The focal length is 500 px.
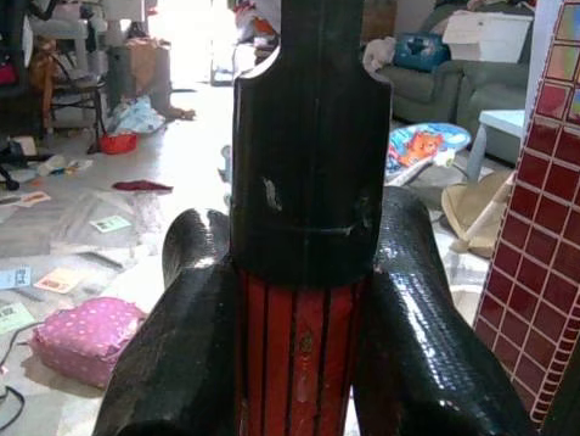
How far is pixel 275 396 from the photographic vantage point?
83mm

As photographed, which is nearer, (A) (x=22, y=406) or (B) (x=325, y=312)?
(B) (x=325, y=312)

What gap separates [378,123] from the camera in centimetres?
7.1

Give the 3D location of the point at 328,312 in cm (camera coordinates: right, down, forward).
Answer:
(0.6, 1.4, 7.6)

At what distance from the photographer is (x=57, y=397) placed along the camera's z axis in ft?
3.665

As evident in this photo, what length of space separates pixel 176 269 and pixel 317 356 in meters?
0.027

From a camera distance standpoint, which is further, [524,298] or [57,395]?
[57,395]

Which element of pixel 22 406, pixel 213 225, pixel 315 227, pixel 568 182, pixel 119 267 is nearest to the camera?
pixel 315 227

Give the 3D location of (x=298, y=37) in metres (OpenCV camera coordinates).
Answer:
(0.001, -0.023, 0.065)

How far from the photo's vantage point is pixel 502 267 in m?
0.805

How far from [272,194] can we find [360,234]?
15 mm

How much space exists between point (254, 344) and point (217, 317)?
0.015 m

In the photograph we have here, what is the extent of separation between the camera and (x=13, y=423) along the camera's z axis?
1040 mm

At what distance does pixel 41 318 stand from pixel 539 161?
1.295 m

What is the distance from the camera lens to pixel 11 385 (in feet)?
3.727

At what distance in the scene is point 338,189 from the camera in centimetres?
7.0

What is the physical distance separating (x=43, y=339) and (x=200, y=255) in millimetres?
1246

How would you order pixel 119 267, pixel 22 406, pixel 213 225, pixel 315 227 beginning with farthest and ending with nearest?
1. pixel 119 267
2. pixel 22 406
3. pixel 213 225
4. pixel 315 227

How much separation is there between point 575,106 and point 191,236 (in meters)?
0.710

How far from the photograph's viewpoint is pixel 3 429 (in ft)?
3.363

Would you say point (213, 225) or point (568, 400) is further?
point (568, 400)

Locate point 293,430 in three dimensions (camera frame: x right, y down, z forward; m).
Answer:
(0.001, 0.037, 0.085)

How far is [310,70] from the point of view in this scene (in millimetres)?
65
